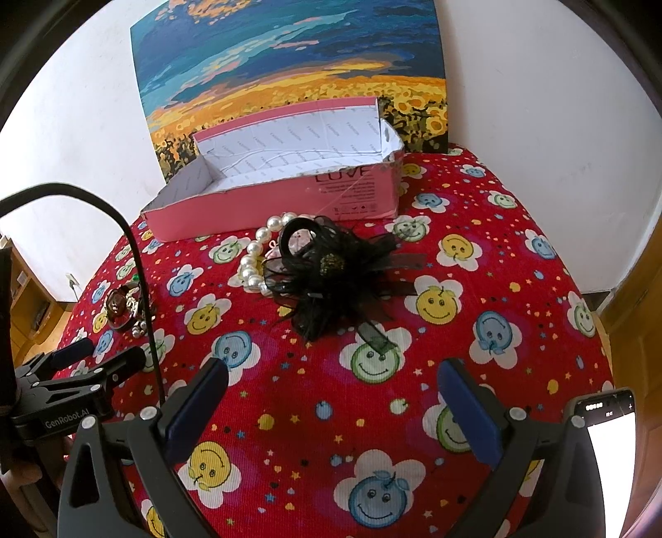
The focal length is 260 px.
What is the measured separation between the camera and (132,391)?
13.3cm

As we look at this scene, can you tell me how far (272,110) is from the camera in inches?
10.85

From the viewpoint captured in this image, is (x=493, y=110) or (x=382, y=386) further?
(x=493, y=110)

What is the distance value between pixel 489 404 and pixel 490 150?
1.480 ft

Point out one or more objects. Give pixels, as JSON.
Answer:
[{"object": "round pearl bracelet", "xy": [254, 258]}, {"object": "lit phone screen", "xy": [608, 443]}, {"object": "sunflower painting", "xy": [289, 66]}]

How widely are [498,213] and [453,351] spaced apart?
0.527 ft

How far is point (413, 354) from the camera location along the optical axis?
0.133 meters

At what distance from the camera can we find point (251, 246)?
0.200 metres

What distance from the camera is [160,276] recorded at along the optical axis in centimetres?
21.9

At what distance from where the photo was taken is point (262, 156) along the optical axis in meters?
0.336

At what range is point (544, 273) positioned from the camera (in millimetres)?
147

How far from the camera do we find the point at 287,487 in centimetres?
9.2

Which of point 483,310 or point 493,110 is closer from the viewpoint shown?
point 483,310

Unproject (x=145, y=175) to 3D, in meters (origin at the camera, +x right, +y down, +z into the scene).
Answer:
(-0.437, -0.261, 0.433)

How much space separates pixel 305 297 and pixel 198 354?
3.48 inches

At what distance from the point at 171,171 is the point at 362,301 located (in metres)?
0.457

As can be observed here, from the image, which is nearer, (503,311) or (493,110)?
(503,311)

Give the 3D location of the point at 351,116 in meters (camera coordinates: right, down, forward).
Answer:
(0.025, -0.221, 0.276)
